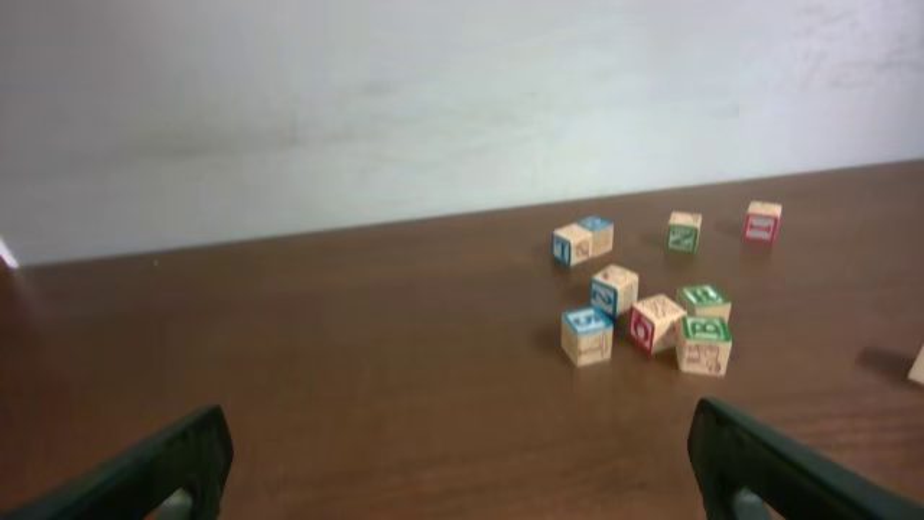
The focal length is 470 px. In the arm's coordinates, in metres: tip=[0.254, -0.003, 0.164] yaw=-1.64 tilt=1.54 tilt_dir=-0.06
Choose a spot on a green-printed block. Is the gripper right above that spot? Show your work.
Green-printed block: at (703, 330)
Going straight down, the gripper lands: below the picture
Gap right in the picture ≈ 0.164 m
Gap up in the picture ≈ 0.208 m
Picture right, in the arm's axes = (cos(yaw), sin(yaw)) = (cos(-1.64), sin(-1.64)) = (-0.069, -0.998)
Picture up, in the arm's axes = (-sin(yaw), cos(yaw)) = (0.998, -0.069)
Move = gap right · picture right + gap up · picture up = 0.164 · (-0.069, -0.998) + 0.208 · (0.998, -0.069) = (0.196, -0.178) m
New position = tip + move = (0.254, -0.003) + (0.196, -0.178) = (0.450, -0.181) m
Length of the move = √(0.196² + (-0.178)²) = 0.265 m
Lined up (within 0.02 m)? 0.265 ≥ 0.02, so no
